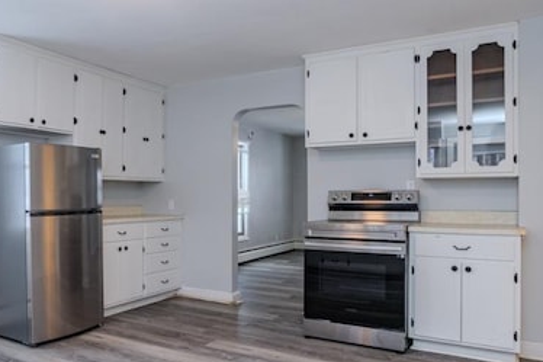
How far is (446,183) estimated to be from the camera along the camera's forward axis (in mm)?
3992

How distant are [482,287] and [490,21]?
1.93 metres

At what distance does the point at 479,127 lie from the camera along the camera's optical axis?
12.2ft

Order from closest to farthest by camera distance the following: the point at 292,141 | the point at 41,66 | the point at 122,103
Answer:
the point at 41,66 < the point at 122,103 < the point at 292,141

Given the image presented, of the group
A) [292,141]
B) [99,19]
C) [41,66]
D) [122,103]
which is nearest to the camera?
[99,19]

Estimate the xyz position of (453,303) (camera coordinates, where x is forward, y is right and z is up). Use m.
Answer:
(3.50, 1.30, -0.89)

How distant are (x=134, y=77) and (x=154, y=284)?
2.24 meters

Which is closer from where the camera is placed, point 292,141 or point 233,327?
point 233,327

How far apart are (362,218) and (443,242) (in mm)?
731

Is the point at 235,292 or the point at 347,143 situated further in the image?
the point at 235,292

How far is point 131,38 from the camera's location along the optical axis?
3695 millimetres

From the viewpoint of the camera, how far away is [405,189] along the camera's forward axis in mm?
4156

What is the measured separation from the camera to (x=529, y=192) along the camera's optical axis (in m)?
3.60

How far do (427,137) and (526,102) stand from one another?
698mm

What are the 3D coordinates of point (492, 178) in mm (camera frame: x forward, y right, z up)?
(3830, 1709, 18)

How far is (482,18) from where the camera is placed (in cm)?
355

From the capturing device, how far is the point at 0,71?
11.7ft

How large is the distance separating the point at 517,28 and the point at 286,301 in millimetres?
3296

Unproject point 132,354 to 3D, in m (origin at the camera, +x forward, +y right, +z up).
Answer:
(3.31, -1.03, -1.28)

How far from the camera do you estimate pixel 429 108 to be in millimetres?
3870

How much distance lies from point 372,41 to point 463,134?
104 centimetres

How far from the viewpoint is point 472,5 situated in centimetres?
330

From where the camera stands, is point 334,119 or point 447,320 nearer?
point 447,320
